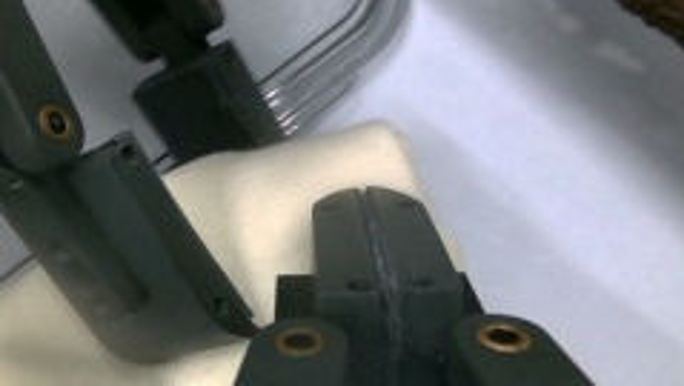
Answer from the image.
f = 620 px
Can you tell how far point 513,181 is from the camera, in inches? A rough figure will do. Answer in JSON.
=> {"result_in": 6}
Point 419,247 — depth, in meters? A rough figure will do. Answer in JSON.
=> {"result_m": 0.07}
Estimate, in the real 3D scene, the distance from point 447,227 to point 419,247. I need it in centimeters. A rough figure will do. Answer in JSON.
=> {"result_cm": 7}
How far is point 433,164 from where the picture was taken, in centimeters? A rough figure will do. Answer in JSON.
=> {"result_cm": 15}
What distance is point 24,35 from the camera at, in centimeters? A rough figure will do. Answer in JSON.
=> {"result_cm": 7}
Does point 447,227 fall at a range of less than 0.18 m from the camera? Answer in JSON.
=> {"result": true}
